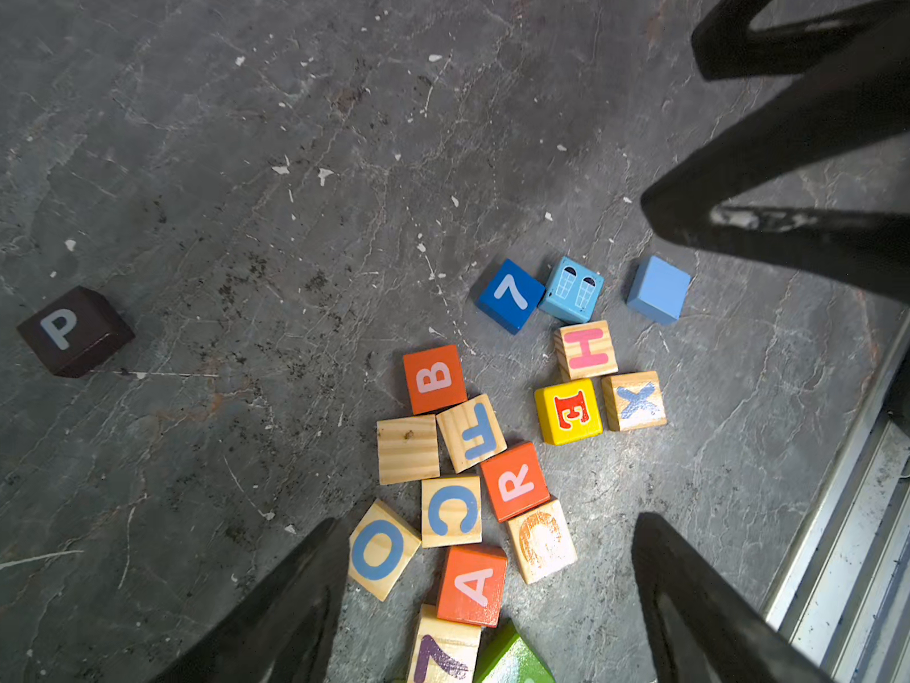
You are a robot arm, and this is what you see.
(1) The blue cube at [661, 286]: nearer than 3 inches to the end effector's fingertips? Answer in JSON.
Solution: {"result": false}
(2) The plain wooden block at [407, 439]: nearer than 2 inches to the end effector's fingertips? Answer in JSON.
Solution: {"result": false}
